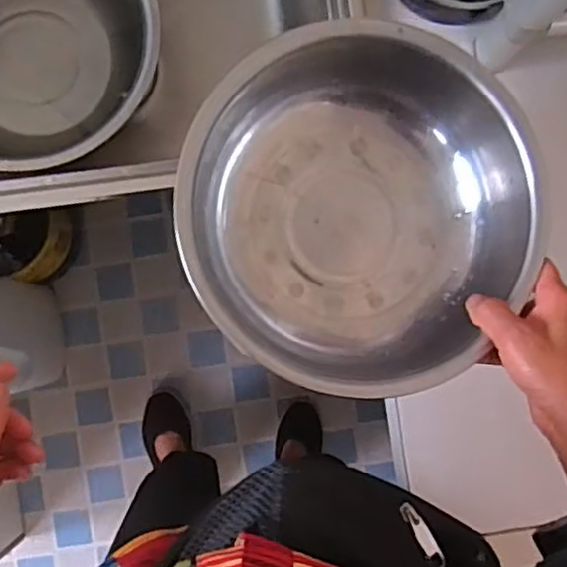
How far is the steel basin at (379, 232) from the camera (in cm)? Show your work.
Opposite edges: (353, 18), (353, 399)
Real size ≈ 27.3 cm
Size in pixels = 399 - 18 = 381 px
Focal length ≈ 680 px
Distance from the camera = focal length * real size / size in pixels = 680 * 27.3 / 381 = 48.7 cm
